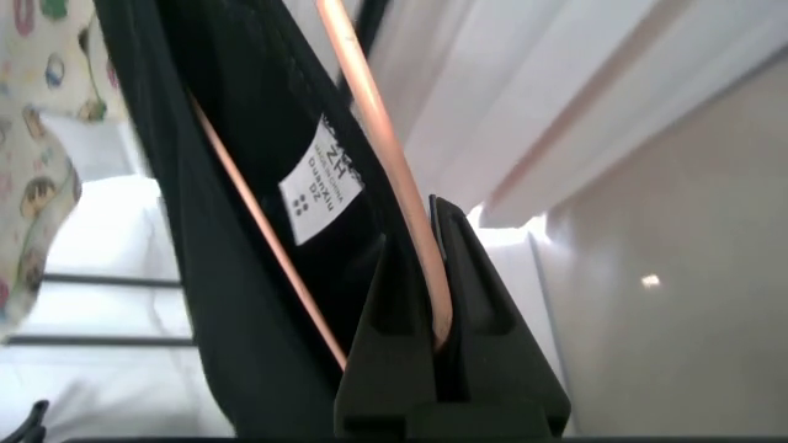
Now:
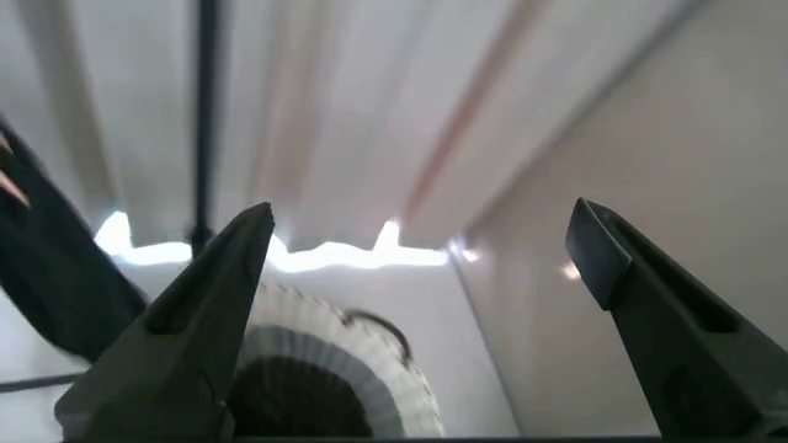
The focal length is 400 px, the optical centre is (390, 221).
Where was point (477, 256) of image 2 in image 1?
[557, 240]
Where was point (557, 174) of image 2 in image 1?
[674, 172]
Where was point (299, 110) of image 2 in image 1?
[417, 65]
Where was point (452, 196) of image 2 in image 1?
[550, 178]
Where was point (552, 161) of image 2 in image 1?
[671, 158]
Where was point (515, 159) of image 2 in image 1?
[630, 149]
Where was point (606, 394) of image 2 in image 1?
[681, 415]
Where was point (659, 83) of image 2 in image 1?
out of view
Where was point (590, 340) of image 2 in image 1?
[674, 356]
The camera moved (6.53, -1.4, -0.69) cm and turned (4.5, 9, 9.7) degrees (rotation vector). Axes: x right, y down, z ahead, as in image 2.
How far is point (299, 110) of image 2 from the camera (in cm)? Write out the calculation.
Match in image 1: (417, 65)
Lens distortion: small
Without the rotation = (417, 65) rotated by (-4.5, -9, -9.7) degrees = (331, 102)
Shift in x = 331 - 299 = 32 px
Pixels from centre = 331 - 390 = -59 px
Depth = (focal length · move right - pixels from centre · move ahead) / shift = (400 · 6.53 - (-59) · (-0.69)) / 32 = (2612 - 40.71) / 32 = 2571.29 / 32 = 80.4 cm
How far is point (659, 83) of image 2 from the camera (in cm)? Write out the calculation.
Match in image 1: out of view, so can't triangulate
Depth ≈ 88.7 cm
